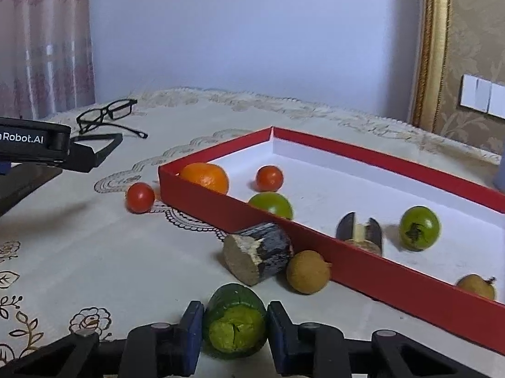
width across the red tomato at column 140, row 196 (mm): 26
the small brown fruit at column 308, row 273 aperture needed (mm): 26
deeper of the red box and the red tomato at column 140, row 196: red tomato
true distance the red box at column 503, row 328 to the red tomato at column 140, row 196 (mm): 289
